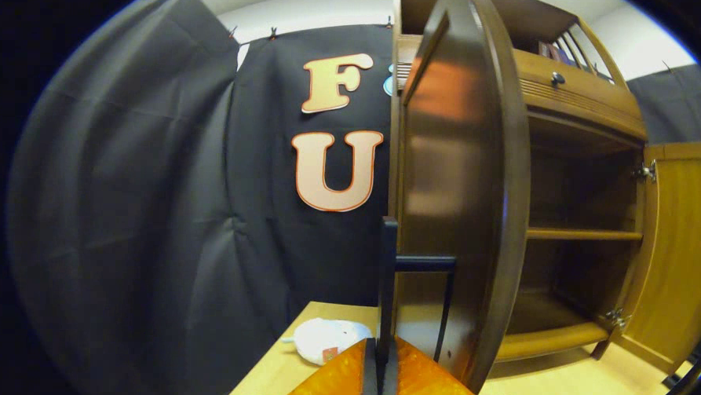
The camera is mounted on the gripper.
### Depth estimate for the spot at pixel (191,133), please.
30 inches.

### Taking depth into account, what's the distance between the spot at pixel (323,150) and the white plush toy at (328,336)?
26 inches.

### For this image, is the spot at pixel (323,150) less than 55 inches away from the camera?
Yes.

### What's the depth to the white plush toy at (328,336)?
19 inches.

